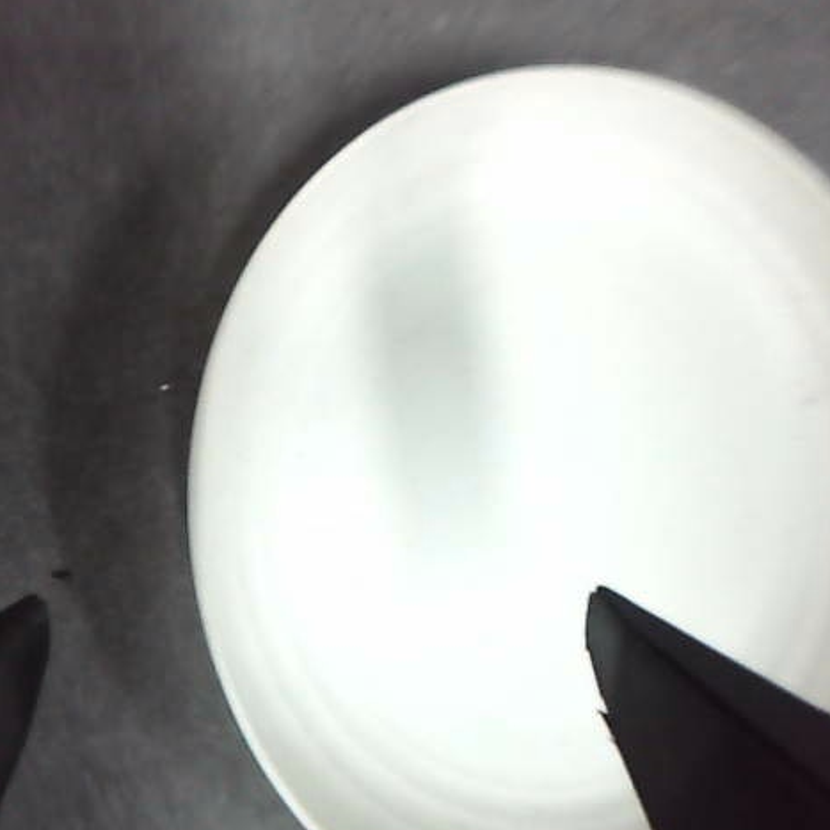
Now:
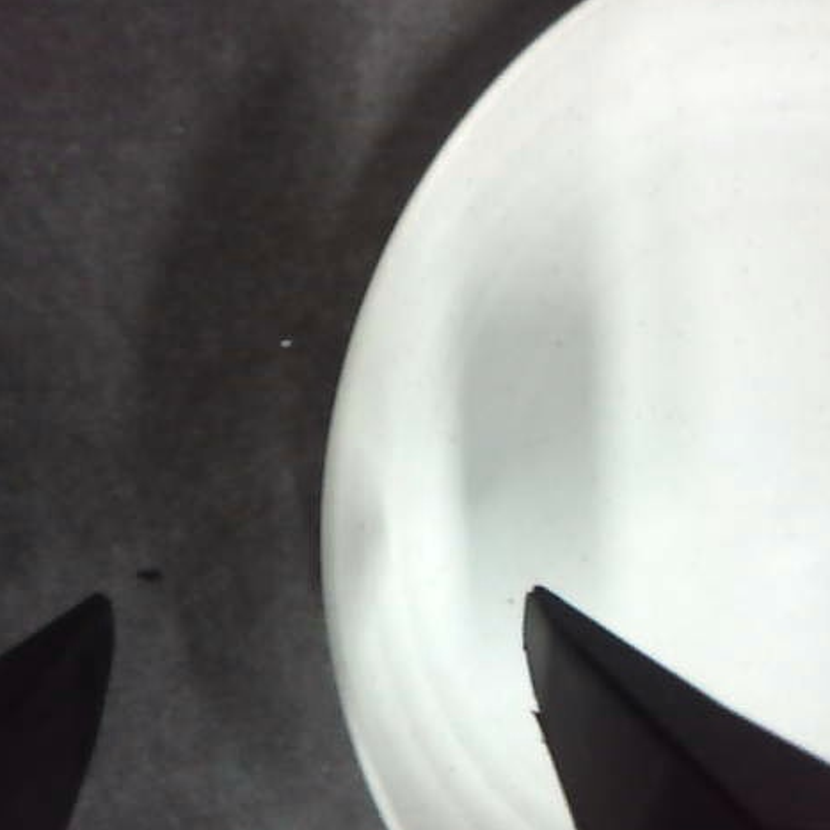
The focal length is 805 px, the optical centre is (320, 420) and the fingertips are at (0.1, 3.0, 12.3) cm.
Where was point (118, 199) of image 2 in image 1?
[28, 285]
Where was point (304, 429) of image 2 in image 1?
[182, 453]
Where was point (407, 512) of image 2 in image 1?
[264, 518]
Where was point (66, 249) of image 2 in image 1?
out of view
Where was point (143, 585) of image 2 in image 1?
[56, 583]
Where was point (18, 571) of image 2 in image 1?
out of view
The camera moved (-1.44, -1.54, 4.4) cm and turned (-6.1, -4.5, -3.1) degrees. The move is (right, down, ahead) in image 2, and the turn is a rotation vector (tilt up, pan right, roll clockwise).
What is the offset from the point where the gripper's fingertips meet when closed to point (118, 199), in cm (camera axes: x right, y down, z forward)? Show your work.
In image 1: (28, 285)
Lens distortion: small, but the parallax is too slight for a reliable depth
Depth by eye: about 13.8 cm
Right of the camera = (x - centre x) * depth / focal length = (118 - 320) * 13.8 / 805 = -3.5 cm
Down from the camera = (y - centre y) * depth / focal length = (199 - 420) * 13.8 / 805 = -3.8 cm
From the fingertips = (right, down, depth) - fingertips = (-3.5, -3.8, 13.8) - (0.1, 3.0, 12.3) = (-3.6, -6.8, 1.5) cm
Between the fingers? no
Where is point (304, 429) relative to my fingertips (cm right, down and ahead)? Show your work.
In image 1: (182, 453)
Lens distortion: small
Corrected for the turn = (182, 453) rotated by (6.1, 4.5, 3.1) degrees = (247, 362)
Shift in y = 362 - 429 = -67 px
Pixels from centre = 362 - 420 = -58 px
Depth = (focal length * move down - pixels from centre * move ahead) / shift = (805 * (-1.54) - (-58) * 4.4) / (-67) = (-1239.7 - (-255.2)) / (-67) = -984.5 / (-67) = 14.7 cm
Right of the camera = (x - centre x) * depth / focal length = (304 - 320) * 14.7 / 805 = -0.3 cm
Down from the camera = (y - centre y) * depth / focal length = (429 - 420) * 14.7 / 805 = 0.2 cm
From the fingertips = (right, down, depth) - fingertips = (-0.3, 0.2, 14.7) - (0.1, 3.0, 12.3) = (-0.4, -2.8, 2.4) cm
Between the fingers? no
